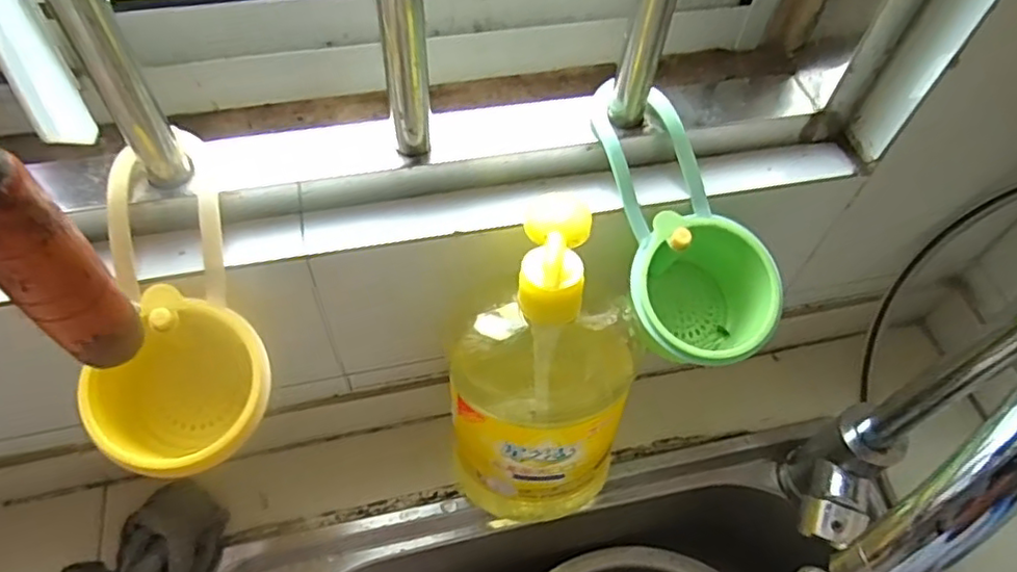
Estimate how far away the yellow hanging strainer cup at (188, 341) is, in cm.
34.9
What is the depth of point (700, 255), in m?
0.376
